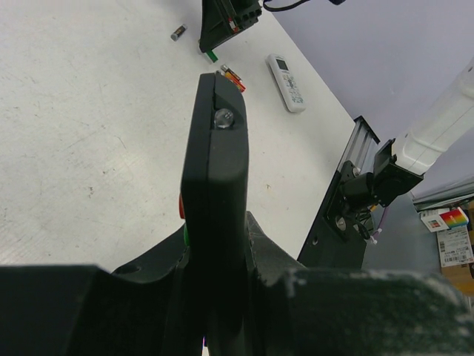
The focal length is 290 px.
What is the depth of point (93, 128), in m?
0.323
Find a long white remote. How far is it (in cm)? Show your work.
Pixel: (286, 73)
Endpoints: (272, 54), (299, 112)
Size in pixels = sqrt((299 - 272)^2 + (112 - 54)^2) = 64 px
Actual size ≈ 13.2 cm
Depth = focal length * actual size / size in pixels = 290 * 13.2 / 64 = 59.8 cm
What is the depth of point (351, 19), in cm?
66.3
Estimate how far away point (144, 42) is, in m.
0.416
